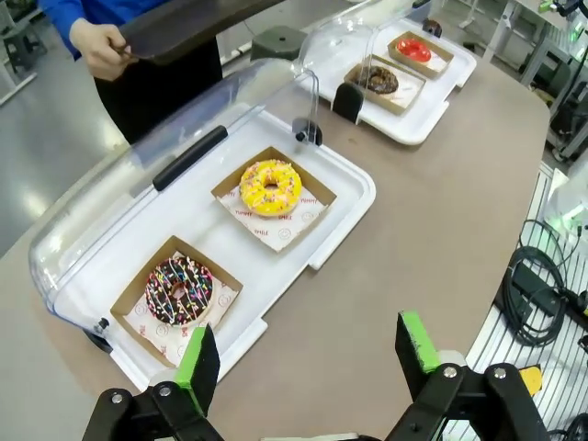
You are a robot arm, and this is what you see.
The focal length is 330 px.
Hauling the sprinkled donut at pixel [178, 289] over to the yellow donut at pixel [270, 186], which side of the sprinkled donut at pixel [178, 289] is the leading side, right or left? right
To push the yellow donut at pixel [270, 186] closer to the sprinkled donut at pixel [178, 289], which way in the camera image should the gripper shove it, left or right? left
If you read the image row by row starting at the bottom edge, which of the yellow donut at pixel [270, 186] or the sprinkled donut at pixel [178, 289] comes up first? the sprinkled donut
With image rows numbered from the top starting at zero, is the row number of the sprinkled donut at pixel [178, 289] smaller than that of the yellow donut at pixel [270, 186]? no
